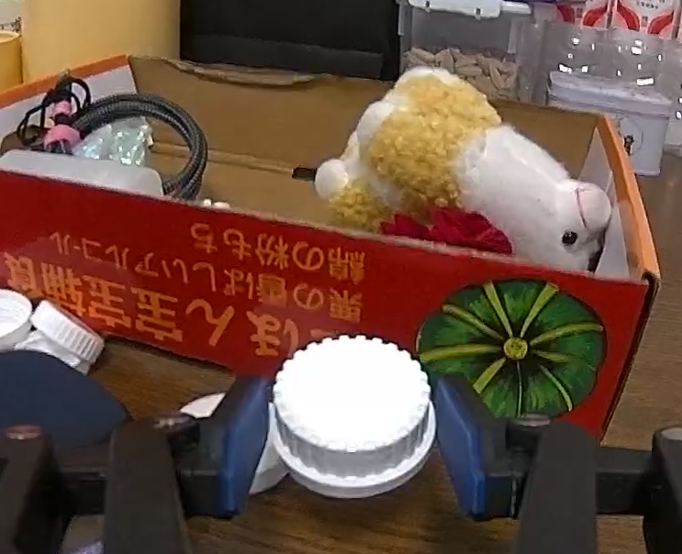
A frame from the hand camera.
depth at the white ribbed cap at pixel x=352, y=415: 5.4in.
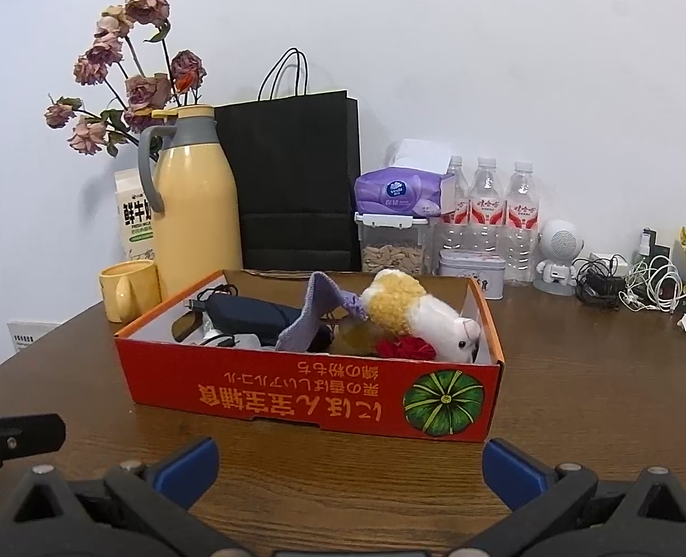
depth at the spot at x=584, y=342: 17.9in.
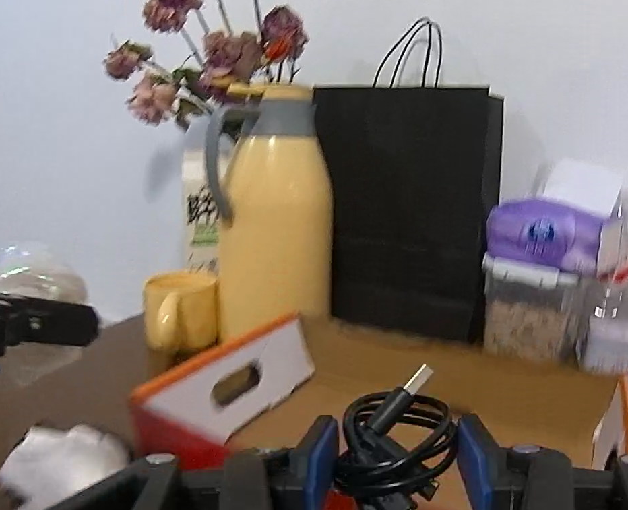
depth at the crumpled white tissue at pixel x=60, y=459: 12.2in.
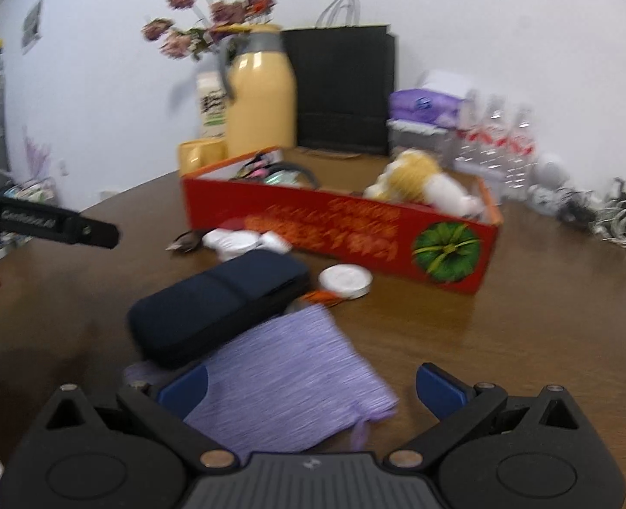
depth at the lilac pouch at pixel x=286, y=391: 6.6in.
